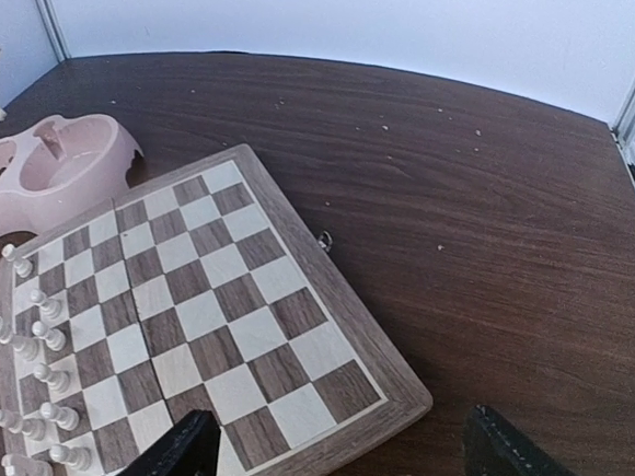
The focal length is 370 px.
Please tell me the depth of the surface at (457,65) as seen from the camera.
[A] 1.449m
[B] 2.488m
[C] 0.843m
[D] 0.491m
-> [D]
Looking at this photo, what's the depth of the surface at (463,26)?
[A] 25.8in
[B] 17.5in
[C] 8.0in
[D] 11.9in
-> [B]
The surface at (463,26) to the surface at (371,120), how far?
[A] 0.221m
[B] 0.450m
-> [A]
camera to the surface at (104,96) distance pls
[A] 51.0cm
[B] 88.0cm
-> [A]
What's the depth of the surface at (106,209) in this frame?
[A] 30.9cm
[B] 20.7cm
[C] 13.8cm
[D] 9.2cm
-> [A]
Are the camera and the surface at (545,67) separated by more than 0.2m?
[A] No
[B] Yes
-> [B]
